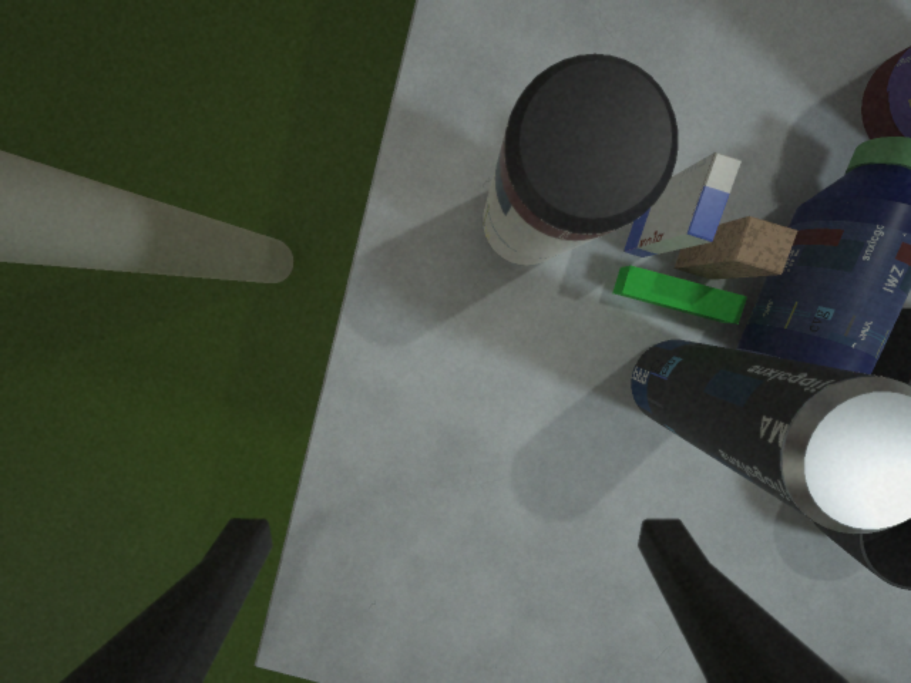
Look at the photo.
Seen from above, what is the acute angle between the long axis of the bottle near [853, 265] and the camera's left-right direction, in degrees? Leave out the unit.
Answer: 70
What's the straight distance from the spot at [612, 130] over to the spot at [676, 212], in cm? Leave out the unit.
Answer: 9.7
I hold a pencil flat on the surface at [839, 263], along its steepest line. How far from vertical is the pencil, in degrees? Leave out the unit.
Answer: 50
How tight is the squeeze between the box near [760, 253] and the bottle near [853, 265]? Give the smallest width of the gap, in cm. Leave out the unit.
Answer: 1.8
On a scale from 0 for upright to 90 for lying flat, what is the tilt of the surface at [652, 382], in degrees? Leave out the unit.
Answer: 0
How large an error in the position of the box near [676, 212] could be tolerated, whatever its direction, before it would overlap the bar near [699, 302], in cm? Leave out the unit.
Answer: 0.9
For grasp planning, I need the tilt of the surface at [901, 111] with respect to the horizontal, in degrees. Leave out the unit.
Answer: 90
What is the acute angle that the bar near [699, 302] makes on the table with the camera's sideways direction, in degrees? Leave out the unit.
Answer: 15
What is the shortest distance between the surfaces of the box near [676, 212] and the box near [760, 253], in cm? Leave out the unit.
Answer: 2.0
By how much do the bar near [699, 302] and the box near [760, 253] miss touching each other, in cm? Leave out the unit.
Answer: 0.7
